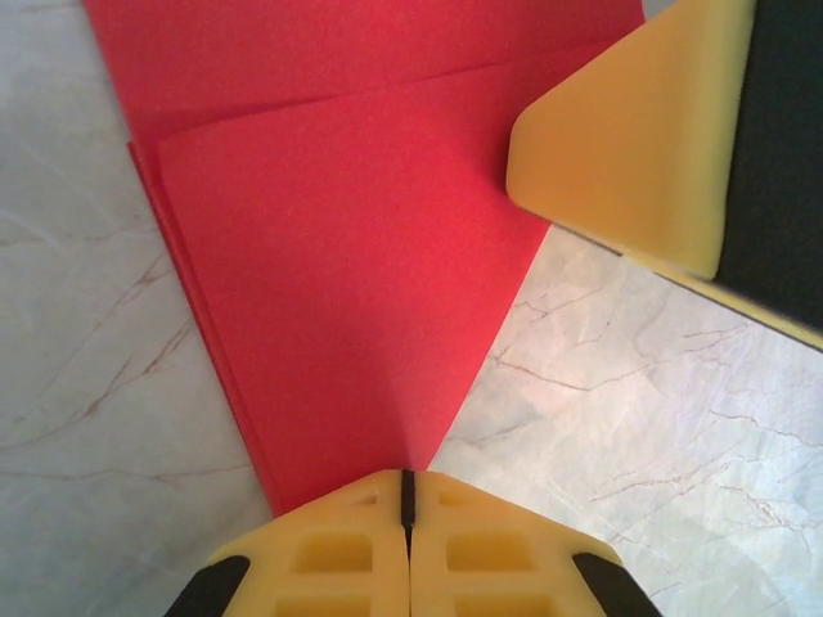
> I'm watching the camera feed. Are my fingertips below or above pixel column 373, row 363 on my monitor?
below
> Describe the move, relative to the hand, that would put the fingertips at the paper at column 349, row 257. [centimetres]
left: 0.9; up: 4.5; forward: 0.6
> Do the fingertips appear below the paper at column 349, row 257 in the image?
yes
